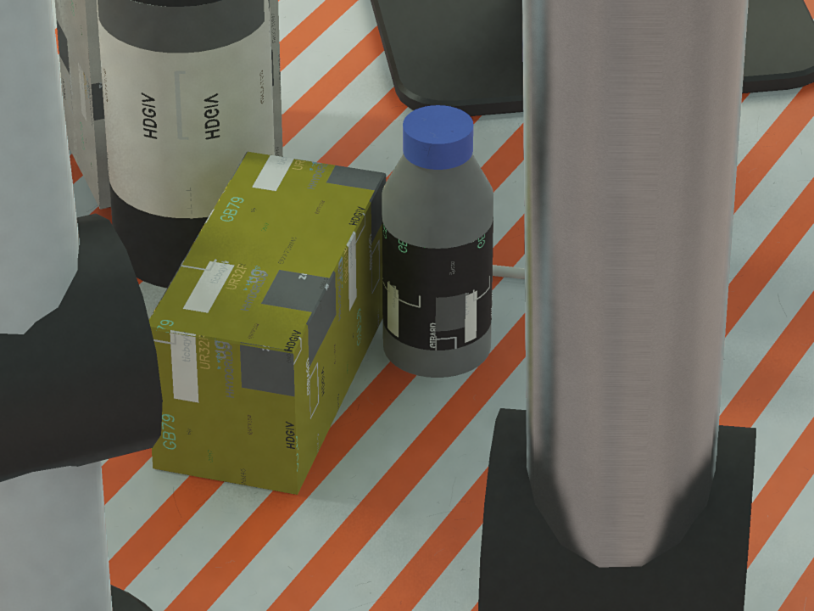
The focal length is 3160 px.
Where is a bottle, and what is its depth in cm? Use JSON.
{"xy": [437, 249], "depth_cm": 134.8}
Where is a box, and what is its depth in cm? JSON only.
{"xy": [269, 322], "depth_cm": 129.5}
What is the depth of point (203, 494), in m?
1.325
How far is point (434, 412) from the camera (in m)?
1.369
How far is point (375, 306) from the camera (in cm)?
140.5
